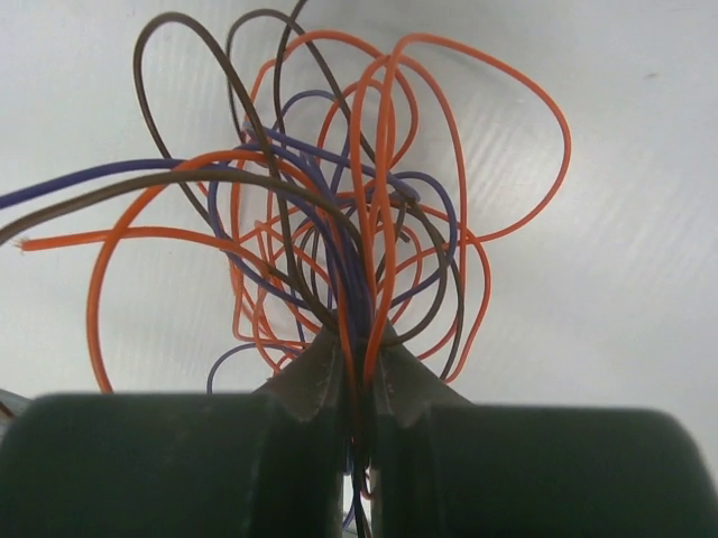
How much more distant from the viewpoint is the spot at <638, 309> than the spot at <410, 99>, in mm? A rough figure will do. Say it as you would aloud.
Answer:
twenty-seven millimetres
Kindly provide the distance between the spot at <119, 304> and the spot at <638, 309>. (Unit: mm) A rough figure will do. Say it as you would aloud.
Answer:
two hundred fifty-three millimetres
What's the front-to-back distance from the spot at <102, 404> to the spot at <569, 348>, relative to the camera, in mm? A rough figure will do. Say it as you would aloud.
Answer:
one hundred eighty millimetres
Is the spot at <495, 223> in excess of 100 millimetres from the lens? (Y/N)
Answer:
Y
